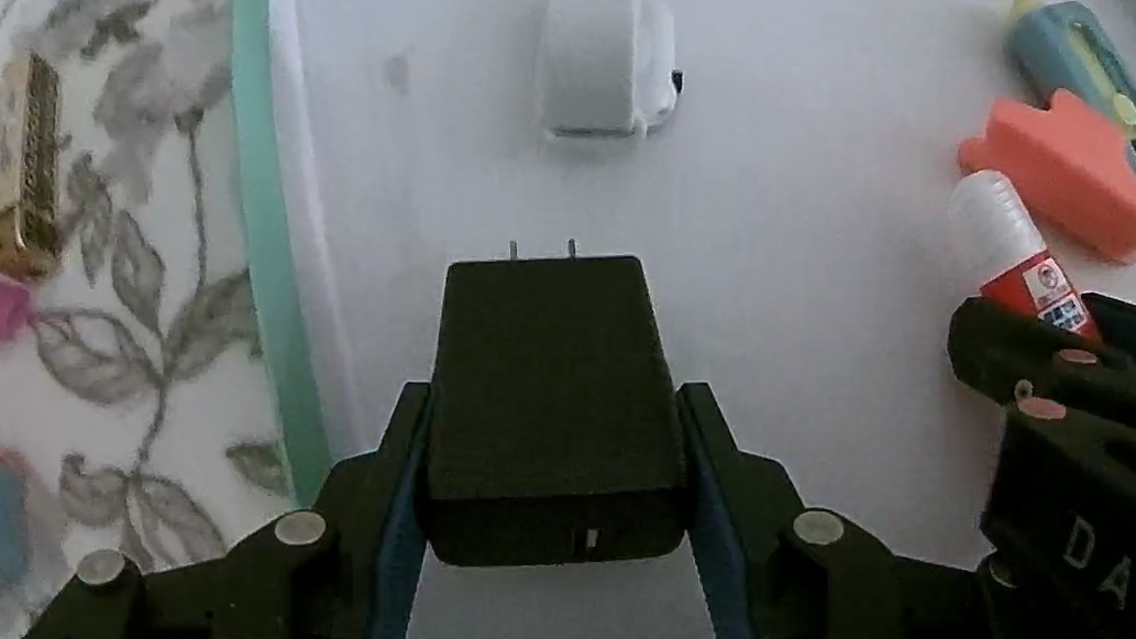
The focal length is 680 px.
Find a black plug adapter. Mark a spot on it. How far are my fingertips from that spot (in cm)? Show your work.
Where the fingertips would meet: at (549, 404), depth ~ 13.1 cm
Black plug adapter: at (555, 453), depth ~ 9.4 cm
Ahead = object depth - fingertip depth = 9.4 - 13.1 = -3.7 cm
Right of the fingertips ~ 0.1 cm
Down from the fingertips ~ -0.2 cm
Straight-line distance = sqrt(ahead**2 + right**2 + down**2) = sqrt((-3.7)**2 + 0.1**2 + (-0.2)**2) = 3.7 cm
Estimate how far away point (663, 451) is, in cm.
9.3
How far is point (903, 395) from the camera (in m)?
0.13
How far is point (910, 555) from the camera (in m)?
0.12
